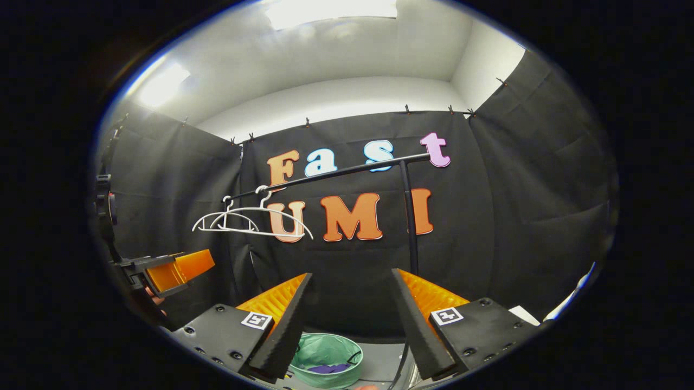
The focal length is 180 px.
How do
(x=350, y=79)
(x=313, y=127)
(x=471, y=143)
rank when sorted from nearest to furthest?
(x=471, y=143)
(x=313, y=127)
(x=350, y=79)

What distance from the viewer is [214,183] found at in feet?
3.711

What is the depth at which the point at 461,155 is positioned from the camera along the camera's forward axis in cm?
98.3

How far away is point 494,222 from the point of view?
33.40 inches

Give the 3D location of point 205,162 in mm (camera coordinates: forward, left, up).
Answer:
(1063, 1202, 352)

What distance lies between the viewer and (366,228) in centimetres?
107.5

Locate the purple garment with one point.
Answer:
(327,369)

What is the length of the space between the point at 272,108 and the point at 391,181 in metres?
2.113

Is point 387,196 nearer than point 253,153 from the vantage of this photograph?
Yes

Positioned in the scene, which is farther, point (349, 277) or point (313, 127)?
point (313, 127)

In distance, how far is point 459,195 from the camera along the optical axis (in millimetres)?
951

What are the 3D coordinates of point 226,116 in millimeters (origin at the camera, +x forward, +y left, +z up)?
(2215, 2193, 1679)

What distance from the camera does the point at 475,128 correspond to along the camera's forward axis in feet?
3.132

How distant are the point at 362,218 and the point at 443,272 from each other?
670mm

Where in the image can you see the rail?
[335,174]

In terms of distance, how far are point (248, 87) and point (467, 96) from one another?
321.9 cm

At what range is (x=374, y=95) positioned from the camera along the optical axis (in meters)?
1.804

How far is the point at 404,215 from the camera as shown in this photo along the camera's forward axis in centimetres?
102.9

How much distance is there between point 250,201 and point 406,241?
128.3 cm
